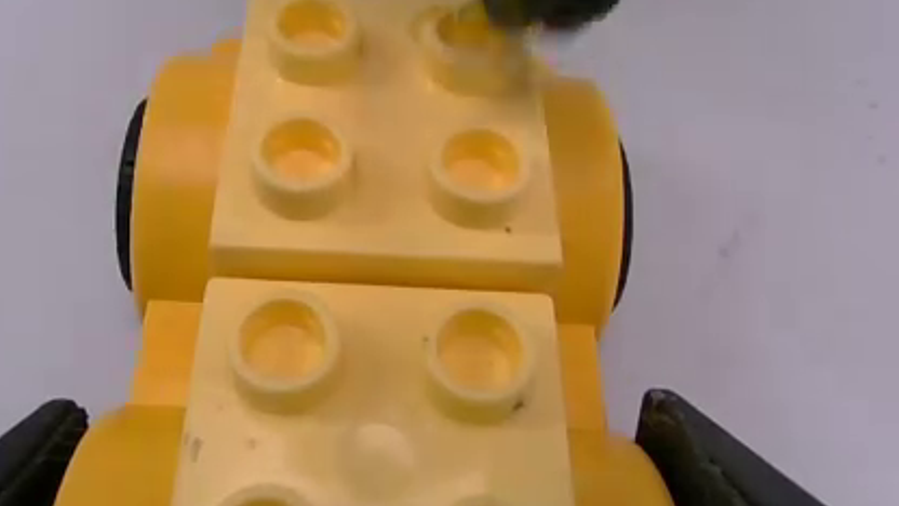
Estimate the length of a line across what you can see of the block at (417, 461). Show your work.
Real size: about 3.1 cm
Edge pixels: (180, 461), (567, 461)
Apparent size = 567 - 180 = 387 px
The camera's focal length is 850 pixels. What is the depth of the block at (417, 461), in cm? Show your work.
Distance = focal length * real size / apparent size = 850 * 3.1 / 387 = 6.8 cm
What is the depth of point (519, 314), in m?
0.074
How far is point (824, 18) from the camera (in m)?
0.160
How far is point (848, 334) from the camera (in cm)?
12.0
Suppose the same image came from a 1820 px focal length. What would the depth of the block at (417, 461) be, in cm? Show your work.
Distance = focal length * real size / apparent size = 1820 * 3.1 / 387 = 14.6 cm
